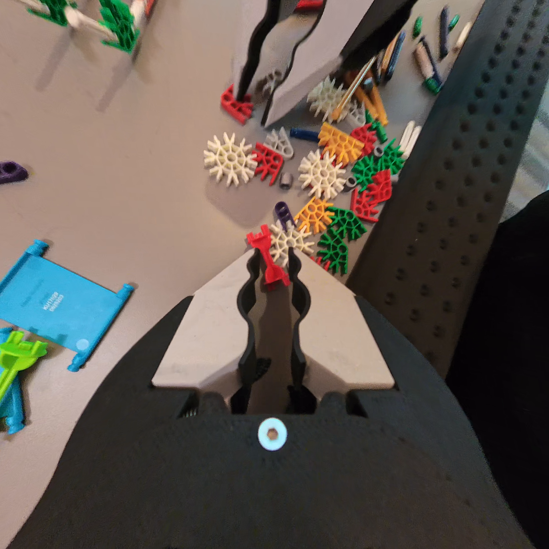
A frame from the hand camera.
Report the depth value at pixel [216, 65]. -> 17.6 centimeters.
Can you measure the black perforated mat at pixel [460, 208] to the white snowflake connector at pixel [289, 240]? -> 14.9 centimeters.
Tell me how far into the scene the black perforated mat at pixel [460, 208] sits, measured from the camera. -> 19.2 centimeters.
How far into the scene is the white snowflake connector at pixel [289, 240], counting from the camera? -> 17.2 centimeters.
